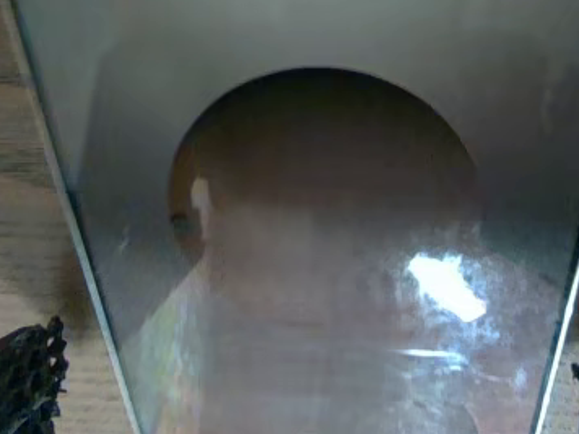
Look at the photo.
Hey, is the hand aimed at the phone at (327,57) to within about 34 mm? Write 1 for yes and 0 for no. 0
So how far away from us is the phone at (327,57) in this picture? A rough figure will do. 71 mm
